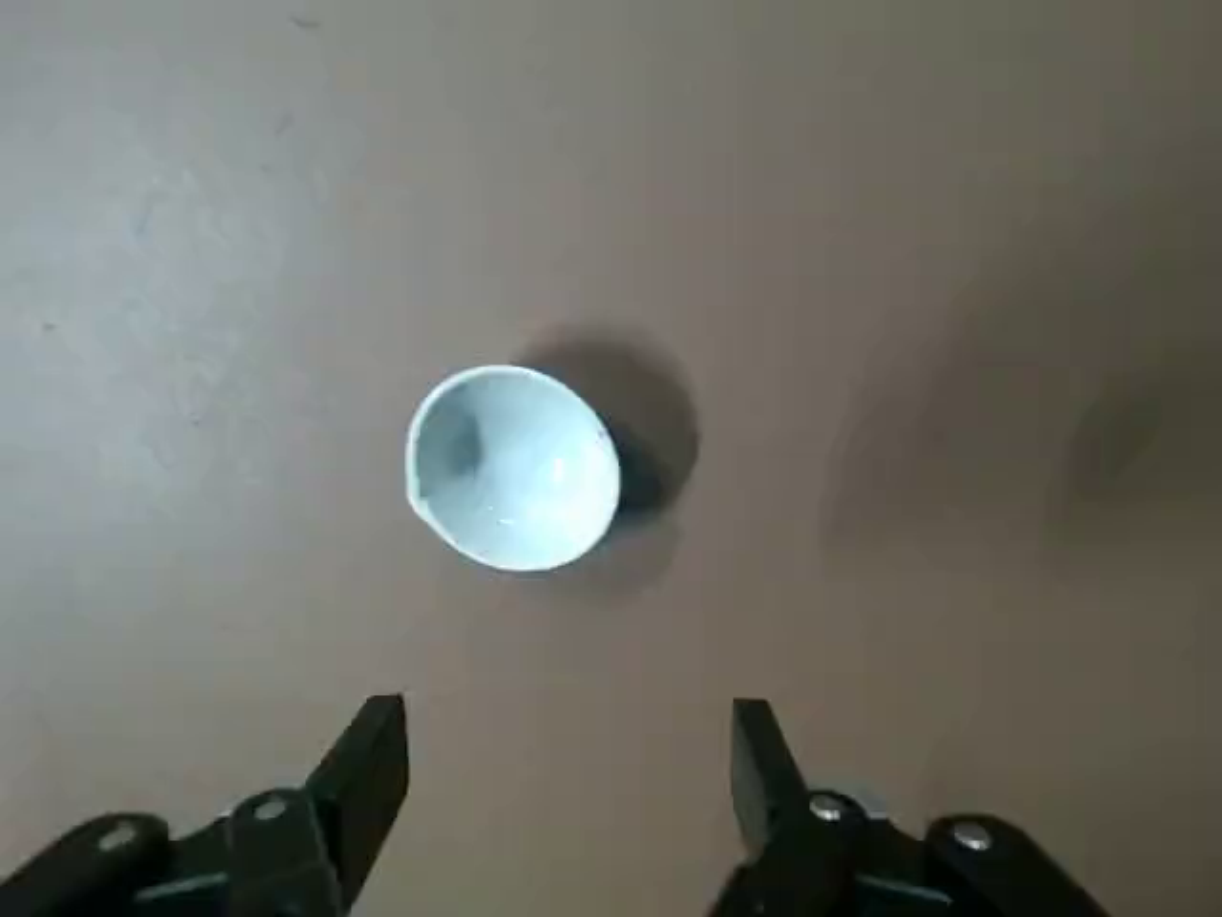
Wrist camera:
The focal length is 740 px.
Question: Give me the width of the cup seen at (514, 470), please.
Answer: 6.6 centimeters.

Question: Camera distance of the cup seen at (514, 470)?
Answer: 24.1 centimeters.

